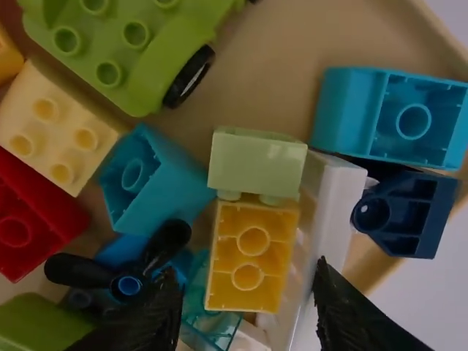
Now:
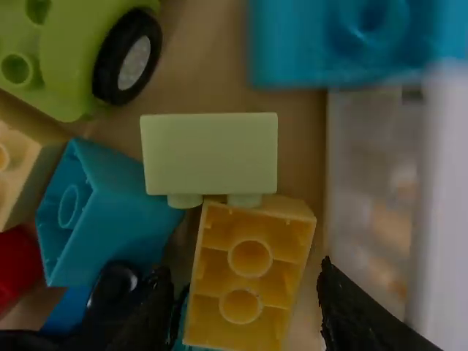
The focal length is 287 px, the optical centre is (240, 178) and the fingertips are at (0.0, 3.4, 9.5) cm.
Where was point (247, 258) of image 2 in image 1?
[250, 242]
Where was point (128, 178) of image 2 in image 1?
[180, 160]
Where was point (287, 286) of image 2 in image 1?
[279, 260]
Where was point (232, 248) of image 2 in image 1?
[239, 235]
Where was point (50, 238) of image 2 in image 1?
[113, 196]
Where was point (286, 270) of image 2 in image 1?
[277, 248]
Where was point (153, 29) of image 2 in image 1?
[211, 58]
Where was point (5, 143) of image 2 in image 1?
[94, 130]
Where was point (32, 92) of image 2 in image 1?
[113, 91]
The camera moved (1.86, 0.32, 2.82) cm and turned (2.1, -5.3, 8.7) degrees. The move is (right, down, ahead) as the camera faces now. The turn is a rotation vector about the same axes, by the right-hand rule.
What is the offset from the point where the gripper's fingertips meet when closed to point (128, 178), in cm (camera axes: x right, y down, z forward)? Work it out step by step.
In image 1: (180, 160)
Lens distortion: small
With the camera's turn undone = (180, 160) rotated by (-2.1, 5.3, -8.7) degrees = (206, 178)
Disparity in x = 206 − 128 = 78 px
Pixels from centre = 206 − 240 = -34 px
Depth = (focal length × move right − pixels from centre × move ahead) / disparity = (287 × 1.86 − (-34) × 2.82) / 78 = (533.82 − (-95.88)) / 78 = 629.7 / 78 = 8.1 cm
Right of the camera = (x − centre x) × depth / focal length = (128 − 240) × 8.1 / 287 = -3.2 cm
Down from the camera = (y − centre y) × depth / focal length = (178 − 178) × 8.1 / 287 = 0.0 cm
From the fingertips = (right, down, depth) − fingertips = (-3.2, 0.0, 8.1) − (0.0, 3.4, 9.5) = (-3.2, -3.4, -1.4) cm
Between the fingers? no
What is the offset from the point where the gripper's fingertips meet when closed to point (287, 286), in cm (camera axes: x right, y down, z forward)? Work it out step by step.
In image 1: (279, 260)
Lens distortion: small
With the camera's turn undone = (279, 260) rotated by (-2.1, 5.3, -8.7) degrees = (320, 264)
Disparity in x = 320 − 287 = 33 px
Pixels from centre = 320 − 240 = 80 px
Depth = (focal length × move right − pixels from centre × move ahead) / disparity = (287 × 1.86 − 80 × 2.82) / 33 = (533.82 − 225.6) / 33 = 308.22 / 33 = 9.3 cm
Right of the camera = (x − centre x) × depth / focal length = (287 − 240) × 9.3 / 287 = 1.5 cm
Down from the camera = (y − centre y) × depth / focal length = (286 − 178) × 9.3 / 287 = 3.5 cm
From the fingertips = (right, down, depth) − fingertips = (1.5, 3.5, 9.3) − (0.0, 3.4, 9.5) = (1.5, 0.1, -0.2) cm
Between the fingers? yes
